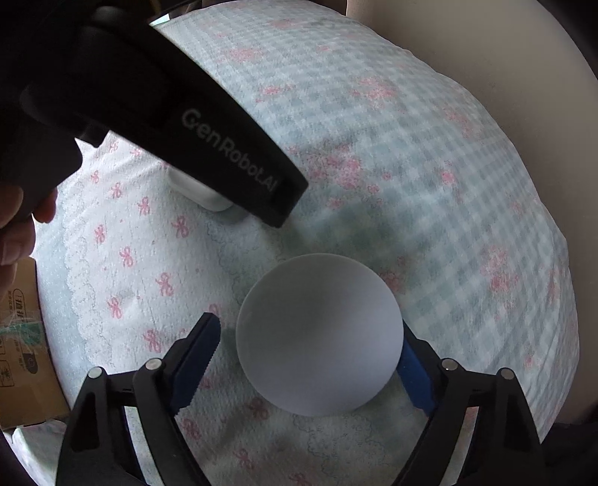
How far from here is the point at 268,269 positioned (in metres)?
0.127

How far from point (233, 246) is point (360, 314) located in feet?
0.268

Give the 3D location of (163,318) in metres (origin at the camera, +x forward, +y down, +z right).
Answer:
(0.117, 0.038, -0.083)

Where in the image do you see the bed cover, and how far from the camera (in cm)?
(411, 150), 14.9 cm

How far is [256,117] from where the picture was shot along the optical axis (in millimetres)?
152

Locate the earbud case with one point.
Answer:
(202, 191)

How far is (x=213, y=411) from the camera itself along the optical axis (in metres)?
0.104

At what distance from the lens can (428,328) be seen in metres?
0.116

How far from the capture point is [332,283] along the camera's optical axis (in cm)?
8.8

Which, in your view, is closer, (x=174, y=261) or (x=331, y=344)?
(x=331, y=344)

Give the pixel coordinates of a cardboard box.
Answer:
(22, 344)

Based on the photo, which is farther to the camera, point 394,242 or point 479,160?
point 479,160

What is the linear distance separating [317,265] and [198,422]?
0.389 feet

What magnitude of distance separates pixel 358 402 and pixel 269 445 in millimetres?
70

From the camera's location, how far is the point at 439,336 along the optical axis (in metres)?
0.114

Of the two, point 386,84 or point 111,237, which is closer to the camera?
point 111,237

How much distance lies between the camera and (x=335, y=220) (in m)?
0.134

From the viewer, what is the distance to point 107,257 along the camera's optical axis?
0.123 metres

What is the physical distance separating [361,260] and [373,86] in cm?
17.5

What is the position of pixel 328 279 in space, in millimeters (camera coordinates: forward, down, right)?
(89, 9, 11)
